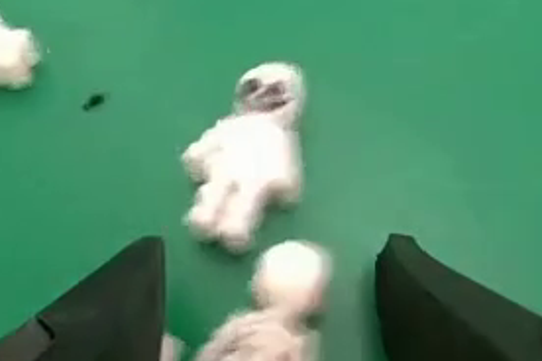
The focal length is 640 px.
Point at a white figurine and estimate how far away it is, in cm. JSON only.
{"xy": [240, 161], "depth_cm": 11.4}
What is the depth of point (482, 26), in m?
0.13
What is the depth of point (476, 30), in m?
0.13
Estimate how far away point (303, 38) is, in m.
0.14
